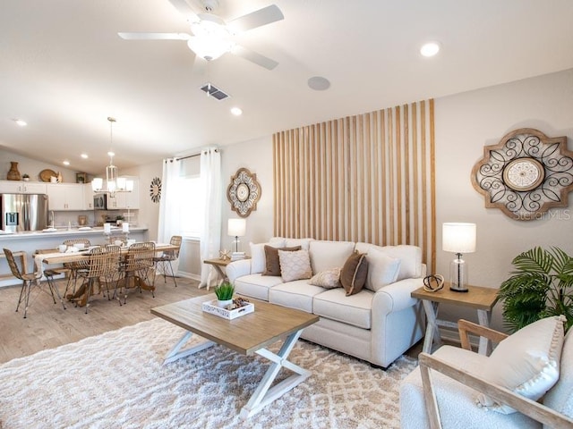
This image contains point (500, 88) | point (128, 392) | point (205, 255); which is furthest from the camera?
point (205, 255)

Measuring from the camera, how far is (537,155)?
2.71 metres

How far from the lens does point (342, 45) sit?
8.69 feet

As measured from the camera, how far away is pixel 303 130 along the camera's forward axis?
441 centimetres

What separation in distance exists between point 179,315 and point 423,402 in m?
1.91

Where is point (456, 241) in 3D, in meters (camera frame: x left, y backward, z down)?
(-1.44, -2.62, 0.23)

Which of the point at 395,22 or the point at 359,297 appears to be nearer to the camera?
the point at 395,22

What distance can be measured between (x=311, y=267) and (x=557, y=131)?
2.71 m

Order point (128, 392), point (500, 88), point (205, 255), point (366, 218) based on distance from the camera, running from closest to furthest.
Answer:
1. point (128, 392)
2. point (500, 88)
3. point (366, 218)
4. point (205, 255)

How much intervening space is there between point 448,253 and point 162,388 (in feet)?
9.65

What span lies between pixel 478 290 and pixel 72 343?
157 inches

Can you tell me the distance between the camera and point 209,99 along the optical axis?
3.96 metres

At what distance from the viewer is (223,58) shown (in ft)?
10.0

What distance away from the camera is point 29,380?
98.0 inches

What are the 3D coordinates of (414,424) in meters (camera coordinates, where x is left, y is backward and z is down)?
(-0.61, -1.47, 1.00)

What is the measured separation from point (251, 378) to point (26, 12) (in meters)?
3.65

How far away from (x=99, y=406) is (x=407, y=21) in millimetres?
3561

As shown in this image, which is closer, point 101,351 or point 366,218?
point 101,351

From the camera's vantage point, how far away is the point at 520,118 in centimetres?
281

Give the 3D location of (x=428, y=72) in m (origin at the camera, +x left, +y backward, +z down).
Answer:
(-1.33, -2.88, -1.33)

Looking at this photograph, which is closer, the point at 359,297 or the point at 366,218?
the point at 359,297

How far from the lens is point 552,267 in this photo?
2.47 meters

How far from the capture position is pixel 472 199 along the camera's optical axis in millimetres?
3066
